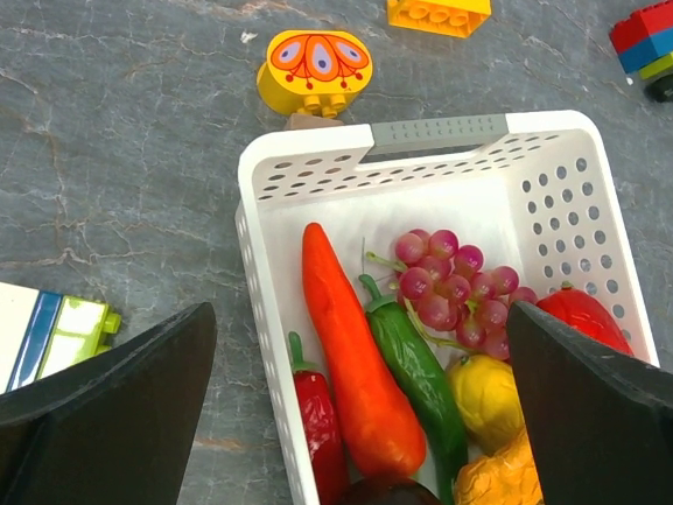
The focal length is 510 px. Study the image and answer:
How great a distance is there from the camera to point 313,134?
22.4cm

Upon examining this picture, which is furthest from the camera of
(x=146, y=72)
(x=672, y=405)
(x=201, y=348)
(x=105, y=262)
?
(x=146, y=72)

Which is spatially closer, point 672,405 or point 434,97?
point 672,405

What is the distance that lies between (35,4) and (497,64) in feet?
0.97

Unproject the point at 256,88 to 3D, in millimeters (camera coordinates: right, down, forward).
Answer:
(-48, -99, 308)

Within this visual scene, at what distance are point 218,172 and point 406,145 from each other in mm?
113

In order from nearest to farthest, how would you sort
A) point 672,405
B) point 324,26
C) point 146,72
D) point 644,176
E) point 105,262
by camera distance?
point 672,405 < point 105,262 < point 146,72 < point 324,26 < point 644,176

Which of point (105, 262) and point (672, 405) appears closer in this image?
point (672, 405)

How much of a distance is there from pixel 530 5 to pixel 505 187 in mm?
162

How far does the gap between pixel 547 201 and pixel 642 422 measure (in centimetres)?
27.0

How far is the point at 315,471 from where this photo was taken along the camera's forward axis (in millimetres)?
254

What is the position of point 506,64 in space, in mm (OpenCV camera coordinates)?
(130, -143, 375)

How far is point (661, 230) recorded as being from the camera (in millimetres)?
403

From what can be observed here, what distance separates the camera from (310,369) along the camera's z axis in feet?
0.90

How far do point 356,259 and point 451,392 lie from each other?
97mm

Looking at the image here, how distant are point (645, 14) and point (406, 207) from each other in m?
0.27

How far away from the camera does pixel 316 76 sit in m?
0.29

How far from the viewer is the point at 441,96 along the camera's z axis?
351 mm

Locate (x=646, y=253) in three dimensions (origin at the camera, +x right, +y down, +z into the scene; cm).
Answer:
(25.3, 0.1, 39.3)

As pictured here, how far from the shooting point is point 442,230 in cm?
29.9

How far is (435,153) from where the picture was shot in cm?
32.4

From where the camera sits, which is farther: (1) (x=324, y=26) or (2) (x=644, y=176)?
(2) (x=644, y=176)

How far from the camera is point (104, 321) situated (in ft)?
0.77
